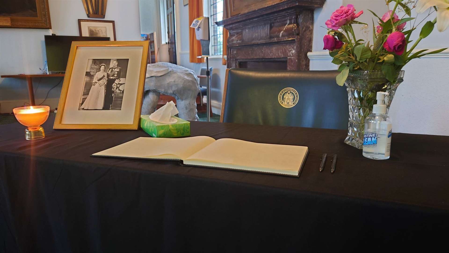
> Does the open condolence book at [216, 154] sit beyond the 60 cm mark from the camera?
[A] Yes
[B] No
A
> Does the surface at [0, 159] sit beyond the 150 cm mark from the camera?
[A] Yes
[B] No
B
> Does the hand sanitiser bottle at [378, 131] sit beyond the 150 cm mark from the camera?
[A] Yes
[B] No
B
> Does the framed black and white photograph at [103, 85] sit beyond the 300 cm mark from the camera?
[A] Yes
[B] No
B
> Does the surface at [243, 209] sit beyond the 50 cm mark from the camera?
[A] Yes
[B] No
A
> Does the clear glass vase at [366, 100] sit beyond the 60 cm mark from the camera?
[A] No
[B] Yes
B
